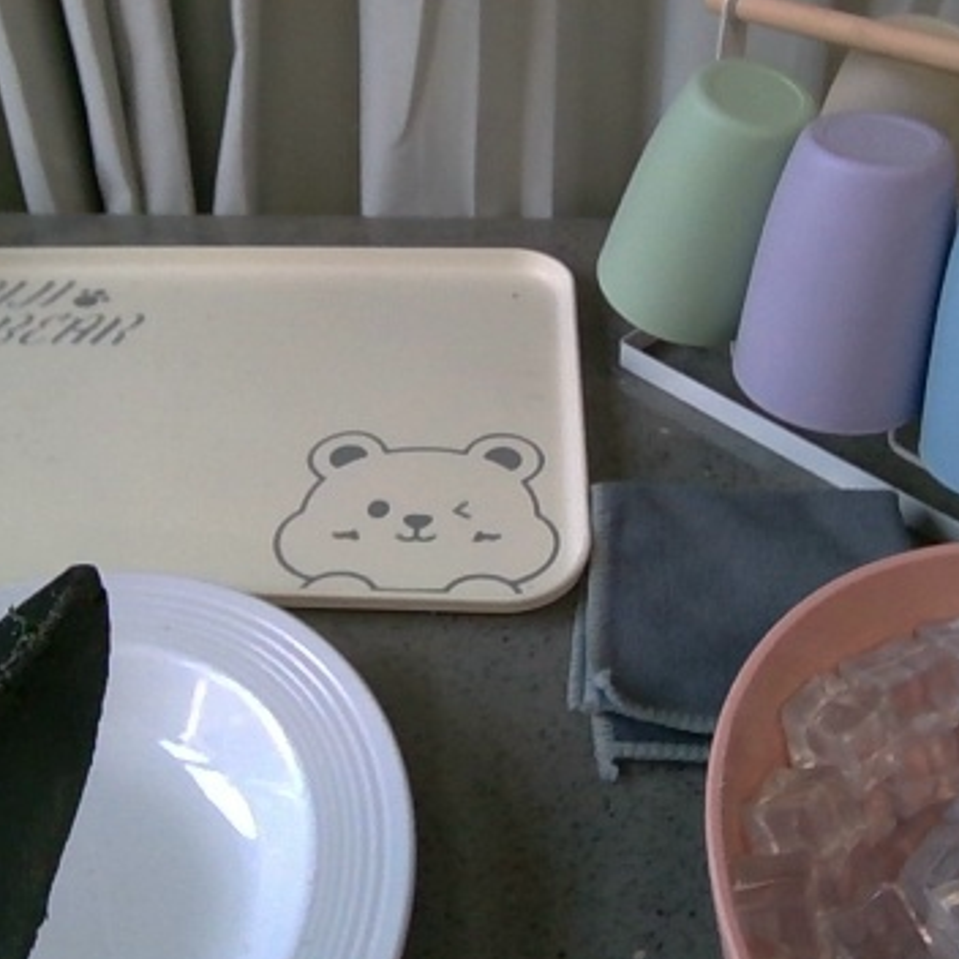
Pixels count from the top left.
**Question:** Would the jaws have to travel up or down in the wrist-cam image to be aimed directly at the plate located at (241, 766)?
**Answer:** down

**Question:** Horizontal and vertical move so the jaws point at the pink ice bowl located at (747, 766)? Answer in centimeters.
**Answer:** right: 6.1, down: 15.1

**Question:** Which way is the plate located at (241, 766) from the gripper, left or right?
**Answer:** left

